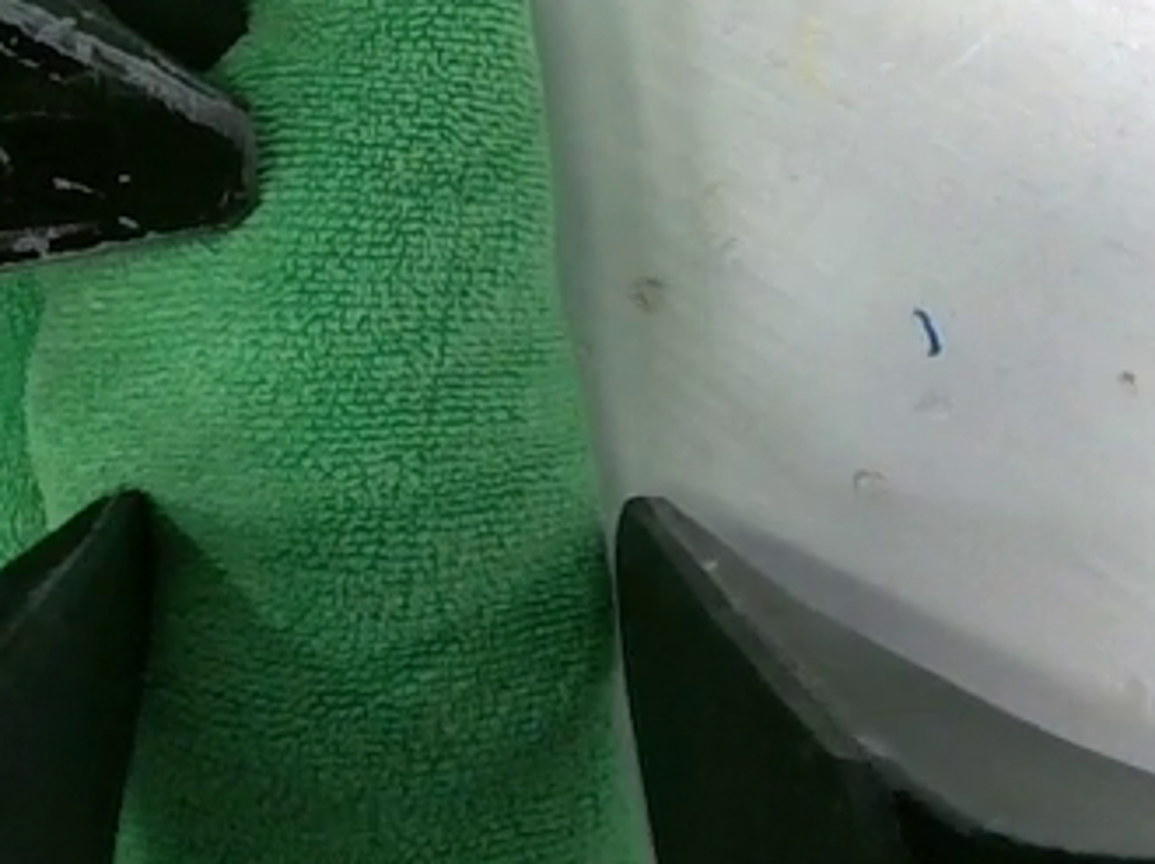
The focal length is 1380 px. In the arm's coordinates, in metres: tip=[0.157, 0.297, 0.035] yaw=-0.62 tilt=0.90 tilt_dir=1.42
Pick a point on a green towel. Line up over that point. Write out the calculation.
Green towel: pixel (379, 841)
Where the gripper would land: (382, 530)
Gap right in the picture ≈ 0.007 m
Gap up in the picture ≈ -0.030 m
Picture right, in the arm's axes = (cos(yaw), sin(yaw)) = (cos(-0.62), sin(-0.62)) = (0.814, -0.581)
Picture up, in the arm's axes = (-sin(yaw), cos(yaw)) = (0.581, 0.814)
Move = gap right × picture right + gap up × picture up = 0.007 × (0.814, -0.581) + (-0.030) × (0.581, 0.814) = (-0.012, -0.028) m
Goal = tip + move = (0.157, 0.297) + (-0.012, -0.028) = (0.145, 0.269) m
Distance to move = √((-0.012)² + (-0.028)²) = 0.030 m
Lined up already (within 0.02 m)? 0.030 ≥ 0.02, so no
